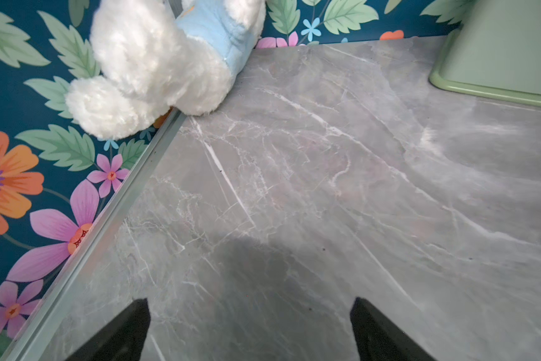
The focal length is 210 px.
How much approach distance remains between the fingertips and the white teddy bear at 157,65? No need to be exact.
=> 18 cm
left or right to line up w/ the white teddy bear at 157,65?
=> Left
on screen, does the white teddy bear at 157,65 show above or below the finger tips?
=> Above
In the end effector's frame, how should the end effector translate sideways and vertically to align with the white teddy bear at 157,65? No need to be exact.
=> Left: 10 cm, up: 10 cm
